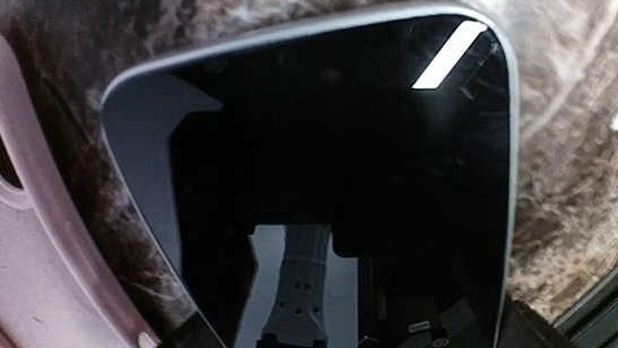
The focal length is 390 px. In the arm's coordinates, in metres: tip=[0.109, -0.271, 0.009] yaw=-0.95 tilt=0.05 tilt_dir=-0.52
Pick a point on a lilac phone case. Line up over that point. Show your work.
Lilac phone case: at (74, 331)
Spot straight below the gripper: (361, 329)
Gap right in the image: about -0.096 m
Gap up in the image: about -0.012 m
Image right, in the arm's axes = (cos(yaw), sin(yaw)) = (cos(-0.95), sin(-0.95)) = (0.582, -0.813)
Image up, in the arm's axes = (-sin(yaw), cos(yaw)) = (0.813, 0.582)
Move = gap right * image right + gap up * image up = -0.096 * (0.582, -0.813) + (-0.012) * (0.813, 0.582) = (-0.066, 0.071) m
Goal = tip + move = (0.109, -0.271) + (-0.066, 0.071) = (0.043, -0.200) m
Length of the move = sqrt((-0.066)^2 + 0.071^2) = 0.097 m
Lined up to begin with (within 0.02 m)? 0.097 >= 0.02, so no
